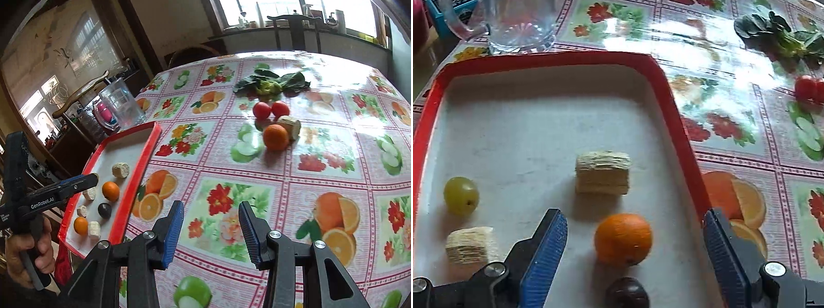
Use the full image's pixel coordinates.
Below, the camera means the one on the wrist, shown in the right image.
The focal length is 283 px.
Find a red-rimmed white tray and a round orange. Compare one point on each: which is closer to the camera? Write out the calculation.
Red-rimmed white tray: at (551, 65), depth ≈ 24.9 cm
Round orange: at (623, 239), depth ≈ 15.0 cm
Depths: 15.0 < 24.9
Answer: round orange
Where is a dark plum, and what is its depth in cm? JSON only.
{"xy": [627, 299], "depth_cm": 13.7}
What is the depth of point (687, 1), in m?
0.385
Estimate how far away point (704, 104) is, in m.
0.277
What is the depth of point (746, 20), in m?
0.380
